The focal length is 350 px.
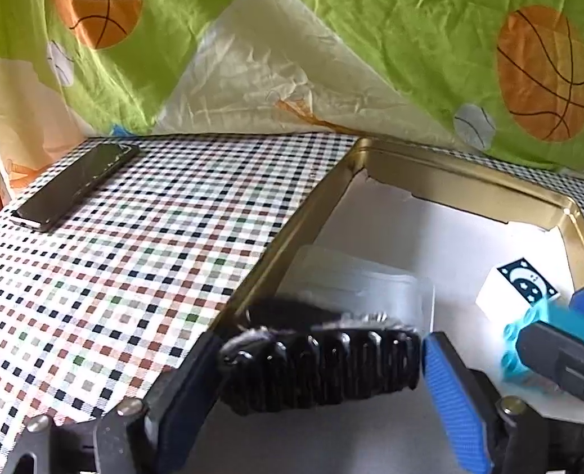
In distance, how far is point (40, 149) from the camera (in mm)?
413

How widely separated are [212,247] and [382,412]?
158mm

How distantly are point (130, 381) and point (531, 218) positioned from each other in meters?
0.32

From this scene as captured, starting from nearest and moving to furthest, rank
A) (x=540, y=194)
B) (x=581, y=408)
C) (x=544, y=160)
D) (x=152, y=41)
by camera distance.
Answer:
(x=581, y=408) → (x=540, y=194) → (x=152, y=41) → (x=544, y=160)

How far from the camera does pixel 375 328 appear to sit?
0.10 meters

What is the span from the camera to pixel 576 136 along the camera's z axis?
304 millimetres

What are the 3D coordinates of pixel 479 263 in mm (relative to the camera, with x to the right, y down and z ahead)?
(134, 19, 220)

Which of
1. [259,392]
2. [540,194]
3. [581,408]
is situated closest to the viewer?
[259,392]

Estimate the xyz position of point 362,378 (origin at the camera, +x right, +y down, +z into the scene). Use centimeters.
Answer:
(2.2, 4.5, 10.1)

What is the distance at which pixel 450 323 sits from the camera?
0.18 metres

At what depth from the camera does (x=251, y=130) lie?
383 mm

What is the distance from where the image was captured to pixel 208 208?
276 mm

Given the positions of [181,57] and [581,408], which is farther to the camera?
[181,57]

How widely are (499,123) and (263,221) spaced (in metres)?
0.29

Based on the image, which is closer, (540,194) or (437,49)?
(540,194)

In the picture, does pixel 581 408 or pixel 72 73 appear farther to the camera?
pixel 72 73

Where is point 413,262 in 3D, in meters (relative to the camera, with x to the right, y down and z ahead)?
(0.081, 0.017, 0.221)

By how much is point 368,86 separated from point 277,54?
10.4 cm

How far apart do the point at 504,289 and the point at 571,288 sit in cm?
8.7

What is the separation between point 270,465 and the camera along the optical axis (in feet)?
0.39

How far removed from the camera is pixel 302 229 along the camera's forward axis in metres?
0.20

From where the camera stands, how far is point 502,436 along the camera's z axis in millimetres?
59

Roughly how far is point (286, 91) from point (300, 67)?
0.03 meters
